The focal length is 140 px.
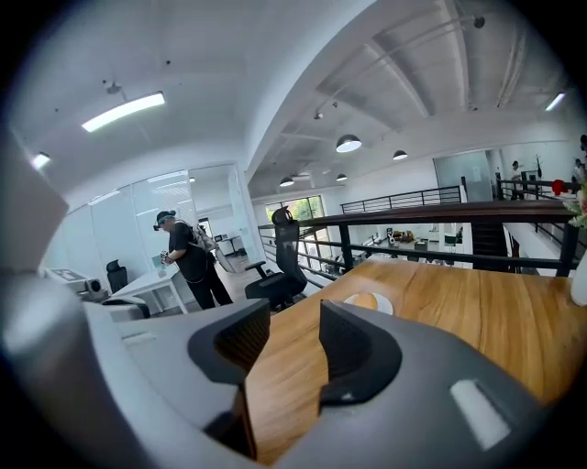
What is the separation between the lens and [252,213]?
2.715 meters

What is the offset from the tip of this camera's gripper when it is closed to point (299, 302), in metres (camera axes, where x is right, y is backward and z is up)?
(0.023, -0.391, -0.214)

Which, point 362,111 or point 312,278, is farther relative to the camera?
point 362,111

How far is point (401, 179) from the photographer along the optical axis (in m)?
4.629

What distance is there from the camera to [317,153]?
17.605 ft

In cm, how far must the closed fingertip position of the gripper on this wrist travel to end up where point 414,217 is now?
72.6

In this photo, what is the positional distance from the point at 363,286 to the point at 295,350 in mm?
338

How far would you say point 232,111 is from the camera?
7.279 feet

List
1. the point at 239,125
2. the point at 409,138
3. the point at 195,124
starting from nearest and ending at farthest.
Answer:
the point at 195,124, the point at 239,125, the point at 409,138

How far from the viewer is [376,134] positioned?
4045 millimetres

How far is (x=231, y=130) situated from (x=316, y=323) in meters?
3.440

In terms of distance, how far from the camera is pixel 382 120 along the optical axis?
326.2cm

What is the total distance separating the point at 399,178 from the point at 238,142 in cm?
589.7

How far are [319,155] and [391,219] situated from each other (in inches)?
234.55

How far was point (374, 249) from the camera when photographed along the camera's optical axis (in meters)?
0.804

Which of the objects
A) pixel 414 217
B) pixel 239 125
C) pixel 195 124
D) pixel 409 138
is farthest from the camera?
pixel 409 138

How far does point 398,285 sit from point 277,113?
1.714m

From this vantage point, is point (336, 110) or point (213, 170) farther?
point (336, 110)

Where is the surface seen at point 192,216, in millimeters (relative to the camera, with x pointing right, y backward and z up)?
(-1885, -2183, 303)

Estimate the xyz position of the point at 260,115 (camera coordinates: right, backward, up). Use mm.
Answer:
(-485, -1537, 1617)

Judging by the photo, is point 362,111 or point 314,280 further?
point 362,111

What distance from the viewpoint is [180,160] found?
1.967m

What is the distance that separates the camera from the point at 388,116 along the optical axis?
306.0cm

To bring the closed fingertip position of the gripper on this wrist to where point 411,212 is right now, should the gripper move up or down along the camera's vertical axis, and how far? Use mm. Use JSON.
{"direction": "up", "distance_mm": 150}

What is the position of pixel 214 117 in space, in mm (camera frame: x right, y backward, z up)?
(-1666, -2106, 2378)

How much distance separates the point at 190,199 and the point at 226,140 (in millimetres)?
1387

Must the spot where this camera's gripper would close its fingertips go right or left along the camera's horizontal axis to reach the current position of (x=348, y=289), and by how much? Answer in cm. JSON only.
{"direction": "right", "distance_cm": 21.6}
